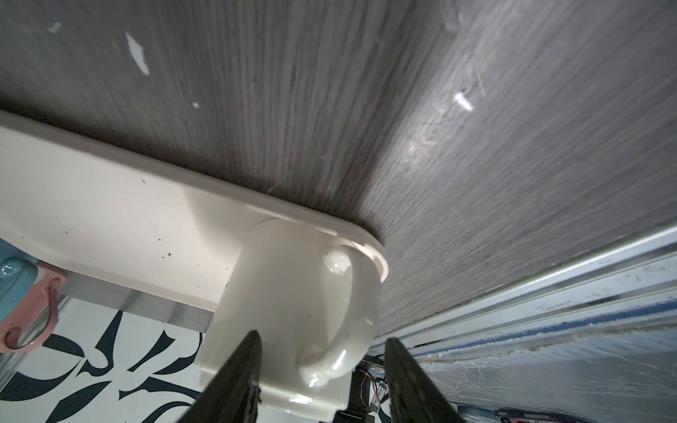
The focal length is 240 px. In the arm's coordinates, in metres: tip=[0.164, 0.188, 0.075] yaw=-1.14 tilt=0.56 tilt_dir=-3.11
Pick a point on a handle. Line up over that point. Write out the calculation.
Handle: at (325, 365)
Spot straight below the gripper: (341, 245)
Gap right in the image ≈ 0.003 m
Gap up in the image ≈ -0.003 m
Image right, in the arm's axes = (cos(yaw), sin(yaw)) = (cos(-1.14), sin(-1.14)) = (0.418, -0.909)
Image up, in the arm's axes = (-sin(yaw), cos(yaw)) = (0.909, 0.418)
Move = gap right × image right + gap up × image up = 0.003 × (0.418, -0.909) + (-0.003) × (0.909, 0.418) = (-0.001, -0.004) m
Goal = tip + move = (0.164, 0.188) + (-0.001, -0.004) = (0.163, 0.184) m
Distance to move = √((-0.001)² + (-0.004)²) = 0.004 m
Lined up before the move (within 0.02 m)? 0.004 < 0.02, so yes
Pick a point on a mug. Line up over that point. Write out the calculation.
Mug: at (302, 291)
Spot straight below the gripper: (341, 245)
Gap right in the image ≈ -0.014 m
Gap up in the image ≈ -0.009 m
Image right, in the arm's axes = (cos(yaw), sin(yaw)) = (cos(-1.14), sin(-1.14)) = (0.418, -0.909)
Image up, in the arm's axes = (-sin(yaw), cos(yaw)) = (0.909, 0.418)
Move = gap right × image right + gap up × image up = -0.014 × (0.418, -0.909) + (-0.009) × (0.909, 0.418) = (-0.014, 0.009) m
Goal = tip + move = (0.164, 0.188) + (-0.014, 0.009) = (0.150, 0.197) m
Distance to move = √((-0.014)² + 0.009²) = 0.017 m
Lined up before the move (within 0.02 m)? 0.017 < 0.02, so yes
